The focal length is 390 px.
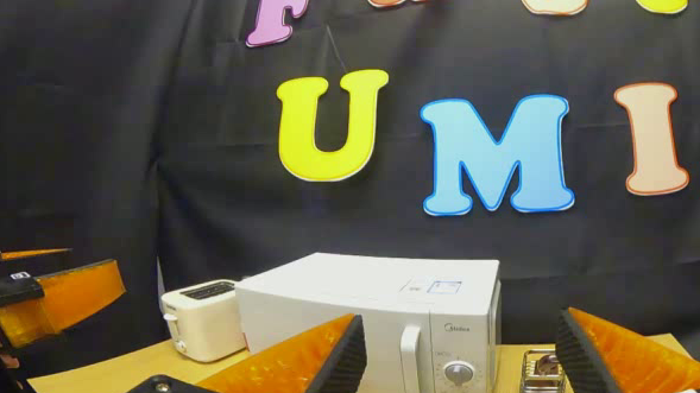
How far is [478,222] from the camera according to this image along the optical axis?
0.804 meters

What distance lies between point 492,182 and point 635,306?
0.475 m

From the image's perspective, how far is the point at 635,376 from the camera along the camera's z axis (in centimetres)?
7.7

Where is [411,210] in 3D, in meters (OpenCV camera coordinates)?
(0.140, 0.038, 0.866)

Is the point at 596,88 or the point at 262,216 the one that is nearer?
the point at 596,88

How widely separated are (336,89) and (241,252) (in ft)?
1.892

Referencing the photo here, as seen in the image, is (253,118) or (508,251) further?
(253,118)

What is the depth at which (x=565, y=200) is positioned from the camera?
72.5 centimetres

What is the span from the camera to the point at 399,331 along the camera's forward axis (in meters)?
0.492

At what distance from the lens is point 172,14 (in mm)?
1189

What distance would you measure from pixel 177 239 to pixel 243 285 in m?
0.709

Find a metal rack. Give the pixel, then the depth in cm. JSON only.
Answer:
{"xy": [541, 382], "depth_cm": 46.5}

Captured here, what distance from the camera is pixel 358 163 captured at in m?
0.919

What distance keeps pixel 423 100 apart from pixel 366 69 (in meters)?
0.184

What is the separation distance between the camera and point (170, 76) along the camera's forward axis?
1229 mm

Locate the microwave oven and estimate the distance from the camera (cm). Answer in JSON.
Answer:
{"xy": [376, 329], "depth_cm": 50.6}

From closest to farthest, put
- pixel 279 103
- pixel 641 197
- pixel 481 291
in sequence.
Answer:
pixel 481 291 → pixel 641 197 → pixel 279 103

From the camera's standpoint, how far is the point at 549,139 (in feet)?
2.428

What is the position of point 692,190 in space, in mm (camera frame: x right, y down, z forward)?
(743, 6, 593)
